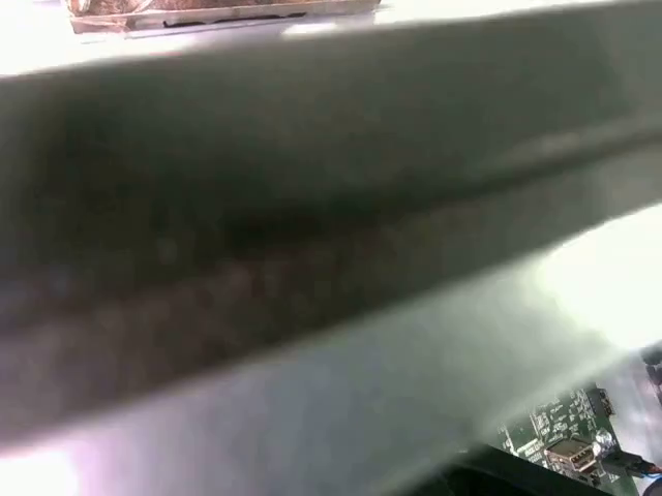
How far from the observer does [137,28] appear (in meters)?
0.192

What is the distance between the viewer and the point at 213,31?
20.5cm

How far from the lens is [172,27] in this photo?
19.8 cm

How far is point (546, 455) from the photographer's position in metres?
0.188

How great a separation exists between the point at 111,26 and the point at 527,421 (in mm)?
264

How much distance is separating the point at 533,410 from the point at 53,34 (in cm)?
27.8

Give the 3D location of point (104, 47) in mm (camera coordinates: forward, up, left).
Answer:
(189, 96, 104)

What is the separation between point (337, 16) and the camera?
0.226 meters

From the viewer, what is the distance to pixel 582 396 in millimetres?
200

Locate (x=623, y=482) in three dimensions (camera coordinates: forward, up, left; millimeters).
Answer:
(197, -112, -143)

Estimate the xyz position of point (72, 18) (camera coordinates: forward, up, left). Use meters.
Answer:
(0.180, 0.104, 0.113)

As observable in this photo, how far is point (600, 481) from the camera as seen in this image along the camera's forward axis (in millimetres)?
193

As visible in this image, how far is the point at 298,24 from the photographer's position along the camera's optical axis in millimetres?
219

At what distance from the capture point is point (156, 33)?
0.196m
